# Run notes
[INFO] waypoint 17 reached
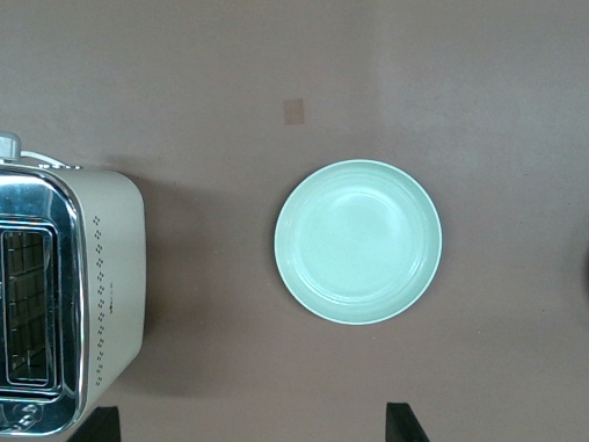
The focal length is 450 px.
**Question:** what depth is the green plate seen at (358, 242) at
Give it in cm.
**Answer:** approximately 55.4 centimeters

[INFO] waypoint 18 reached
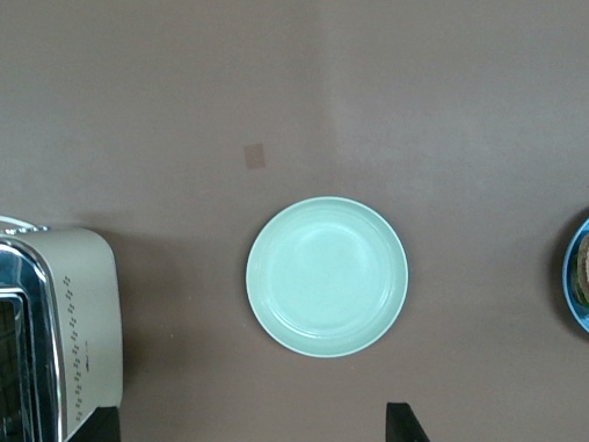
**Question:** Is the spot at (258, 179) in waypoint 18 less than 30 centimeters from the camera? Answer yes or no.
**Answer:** no

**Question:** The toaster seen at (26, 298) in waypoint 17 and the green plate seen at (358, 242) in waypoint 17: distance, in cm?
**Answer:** approximately 36.4 centimeters

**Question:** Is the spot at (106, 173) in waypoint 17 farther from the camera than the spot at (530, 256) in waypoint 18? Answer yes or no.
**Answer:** no

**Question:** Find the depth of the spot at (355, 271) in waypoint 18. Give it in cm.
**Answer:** approximately 56.8 centimeters

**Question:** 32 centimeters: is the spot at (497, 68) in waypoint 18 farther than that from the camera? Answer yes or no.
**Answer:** yes

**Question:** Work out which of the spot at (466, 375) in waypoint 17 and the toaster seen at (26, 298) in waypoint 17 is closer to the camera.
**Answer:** the toaster seen at (26, 298) in waypoint 17

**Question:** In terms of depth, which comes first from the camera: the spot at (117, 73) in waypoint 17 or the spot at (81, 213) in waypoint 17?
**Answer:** the spot at (81, 213) in waypoint 17

